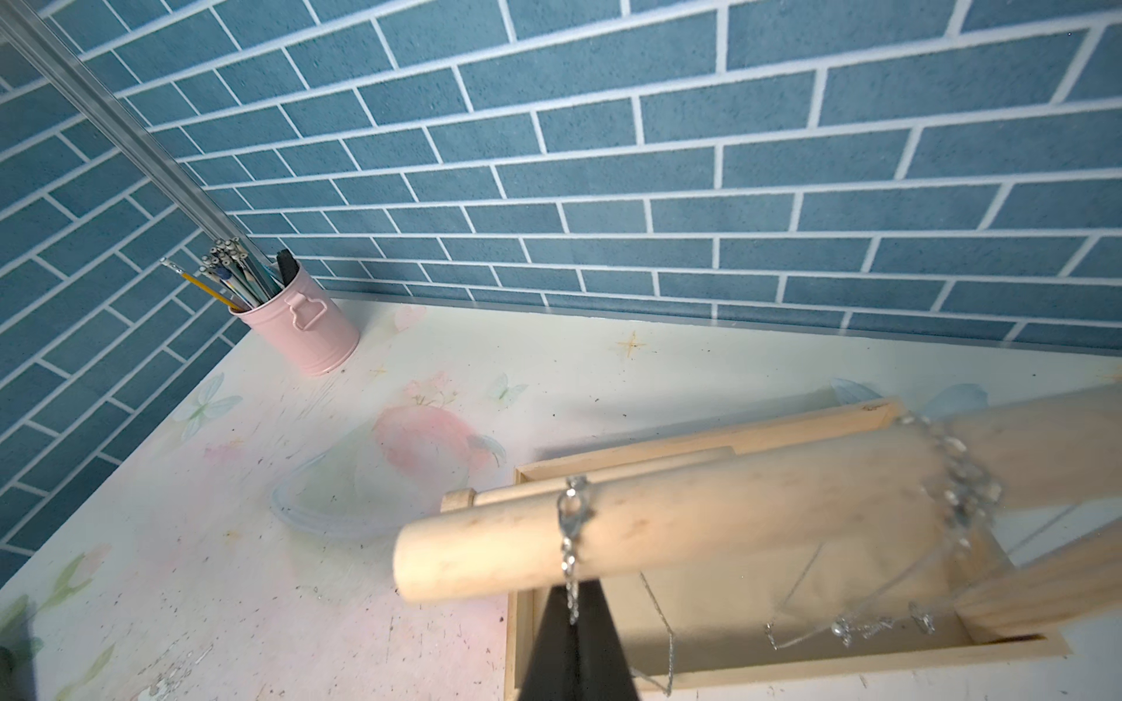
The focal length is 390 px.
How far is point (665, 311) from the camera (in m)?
0.476
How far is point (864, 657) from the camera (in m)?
0.232
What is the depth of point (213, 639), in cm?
36.0
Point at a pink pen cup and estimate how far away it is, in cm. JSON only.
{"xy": [301, 322], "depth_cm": 48.9}
